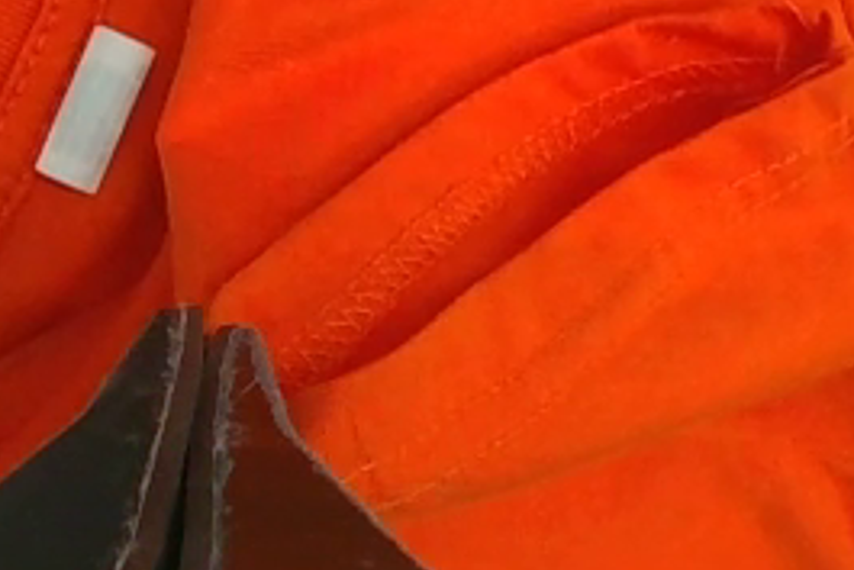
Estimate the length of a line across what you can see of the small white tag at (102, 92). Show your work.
True span ≈ 2.5 cm
Endpoints: (63, 185), (126, 37)
Apparent span = √((126 - 63)² + (185 - 37)²) = 161 px
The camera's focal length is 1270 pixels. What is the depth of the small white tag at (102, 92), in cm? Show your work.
Depth = focal length × true span / apparent span = 1270 × 2.5 / 161 = 19.7 cm
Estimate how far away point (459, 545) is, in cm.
23.3
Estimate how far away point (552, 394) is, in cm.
20.4
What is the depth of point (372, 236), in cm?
19.6
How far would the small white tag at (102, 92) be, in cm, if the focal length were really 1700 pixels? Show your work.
Depth = focal length × true span / apparent span = 1700 × 2.5 / 161 = 26.4 cm
